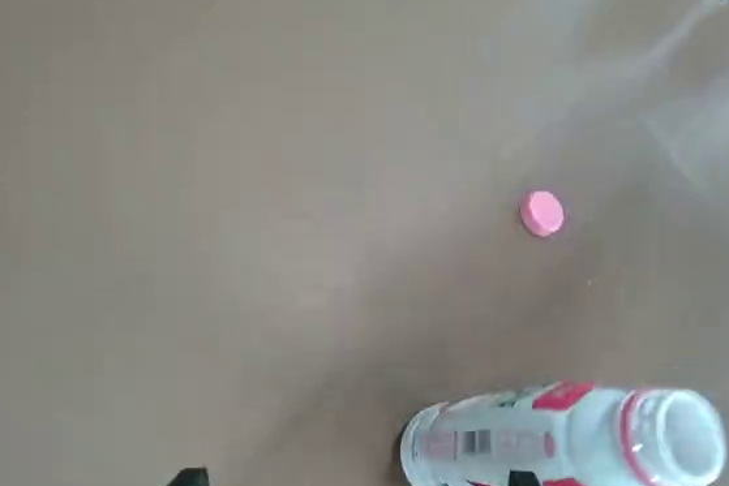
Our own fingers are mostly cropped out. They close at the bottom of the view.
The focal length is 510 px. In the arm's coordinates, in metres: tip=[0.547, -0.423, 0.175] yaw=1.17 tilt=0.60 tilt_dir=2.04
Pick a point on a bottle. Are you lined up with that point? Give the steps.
Bottle: at (599, 446)
Spot straight below the gripper: (263, 477)
Error right in the picture ≈ 0.108 m
Error up in the picture ≈ 0.012 m
Picture right, in the arm's axes = (cos(yaw), sin(yaw)) = (cos(1.17), sin(1.17)) = (0.390, 0.921)
Picture up, in the arm's axes = (-sin(yaw), cos(yaw)) = (-0.921, 0.390)
Move = error right × picture right + error up × picture up = 0.108 × (0.390, 0.921) + 0.012 × (-0.921, 0.390) = (0.031, 0.104) m
New position = tip + move = (0.547, -0.423) + (0.031, 0.104) = (0.578, -0.319) m
Length of the move = √(0.031² + 0.104²) = 0.109 m
Lined up (within 0.02 m)? 0.109 ≥ 0.02, so no
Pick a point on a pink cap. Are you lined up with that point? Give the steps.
Pink cap: at (540, 209)
Spot straight below the gripper: (263, 477)
Error right in the picture ≈ 0.225 m
Error up in the picture ≈ 0.230 m
Picture right, in the arm's axes = (cos(yaw), sin(yaw)) = (cos(1.17), sin(1.17)) = (0.390, 0.921)
Picture up, in the arm's axes = (-sin(yaw), cos(yaw)) = (-0.921, 0.390)
Move = error right × picture right + error up × picture up = 0.225 × (0.390, 0.921) + 0.230 × (-0.921, 0.390) = (-0.124, 0.297) m
New position = tip + move = (0.547, -0.423) + (-0.124, 0.297) = (0.423, -0.126) m
Length of the move = √((-0.124)² + 0.297²) = 0.322 m
Lined up (within 0.02 m)? 0.322 ≥ 0.02, so no
